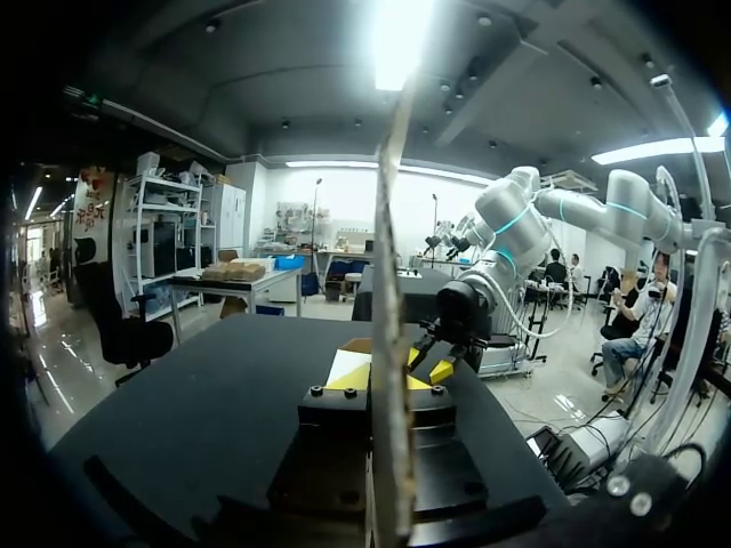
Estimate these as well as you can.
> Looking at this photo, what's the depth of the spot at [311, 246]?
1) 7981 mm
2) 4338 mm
2
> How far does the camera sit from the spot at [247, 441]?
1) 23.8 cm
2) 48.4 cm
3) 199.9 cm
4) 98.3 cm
1
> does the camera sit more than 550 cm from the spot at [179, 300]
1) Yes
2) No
2
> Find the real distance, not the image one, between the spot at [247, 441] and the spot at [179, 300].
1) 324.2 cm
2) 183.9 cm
1
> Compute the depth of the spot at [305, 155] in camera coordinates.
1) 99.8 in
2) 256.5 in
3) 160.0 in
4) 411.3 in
3
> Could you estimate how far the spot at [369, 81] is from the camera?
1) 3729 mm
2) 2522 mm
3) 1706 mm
2
